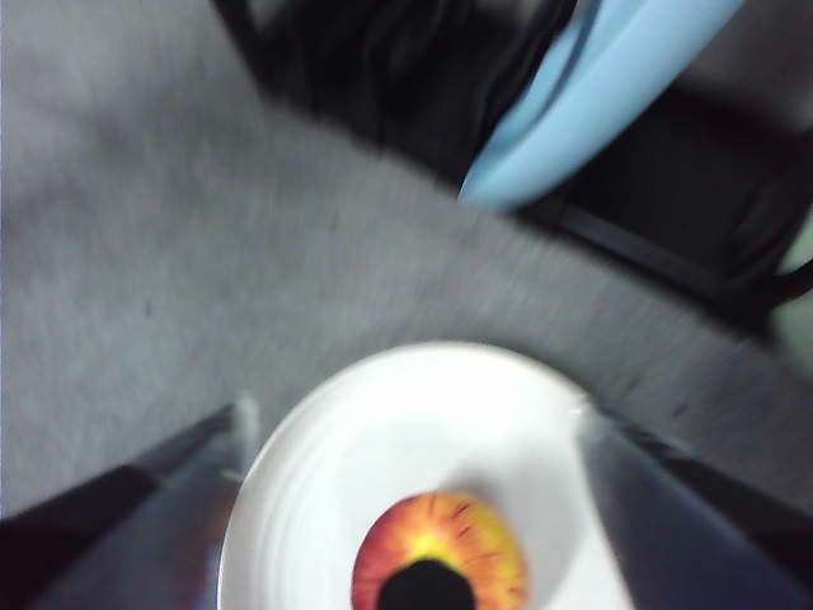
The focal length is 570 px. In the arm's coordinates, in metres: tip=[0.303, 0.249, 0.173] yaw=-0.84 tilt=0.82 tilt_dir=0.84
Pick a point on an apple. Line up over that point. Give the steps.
Apple: pixel (438, 553)
Spot straight below the gripper: (450, 497)
Gap right in the picture ≈ -0.001 m
Gap up in the picture ≈ -0.027 m
Picture right, in the arm's axes = (cos(yaw), sin(yaw)) = (cos(-0.84), sin(-0.84)) = (0.667, -0.745)
Picture up, in the arm's axes = (-sin(yaw), cos(yaw)) = (0.745, 0.667)
Move = gap right * picture right + gap up * picture up = -0.001 * (0.667, -0.745) + (-0.027) * (0.745, 0.667) = (-0.021, -0.017) m
Target = tip + move = (0.303, 0.249) + (-0.021, -0.017) = (0.282, 0.232) m
Length of the move = sqrt((-0.021)^2 + (-0.017)^2) = 0.027 m
Lined up already (within 0.02 m)? 0.027 >= 0.02, so no
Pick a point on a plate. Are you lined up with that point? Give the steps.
Plate: pixel (332, 483)
Spot straight below the gripper: (450, 497)
Gap right in the picture ≈ -0.058 m
Gap up in the picture ≈ 0.007 m
Picture right, in the arm's axes = (cos(yaw), sin(yaw)) = (cos(-0.84), sin(-0.84)) = (0.667, -0.745)
Picture up, in the arm's axes = (-sin(yaw), cos(yaw)) = (0.745, 0.667)
Move = gap right * picture right + gap up * picture up = -0.058 * (0.667, -0.745) + 0.007 * (0.745, 0.667) = (-0.033, 0.048) m
Target = tip + move = (0.303, 0.249) + (-0.033, 0.048) = (0.270, 0.297) m
Length of the move = sqrt((-0.033)^2 + 0.048^2) = 0.058 m
Lined up (within 0.02 m)? 0.058 >= 0.02, so no
